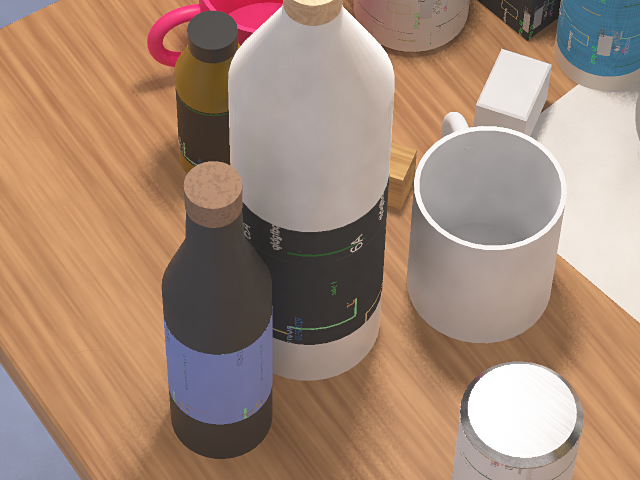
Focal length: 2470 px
Input: Could a parallel gripper set to 0.2 meters close around the mug at [487, 209]?
1: No
2: Yes
Output: 2: Yes
Input: how long is the mug at [487, 209] actually, not in the image
1: 0.13 meters
2: 0.07 meters
Output: 1: 0.13 meters
Input: For the log: distance between the block at [513, 93] and the mug at [487, 209]?
1: 0.08 meters
2: 0.66 meters
3: 0.16 meters
4: 0.33 meters
Output: 1: 0.08 meters
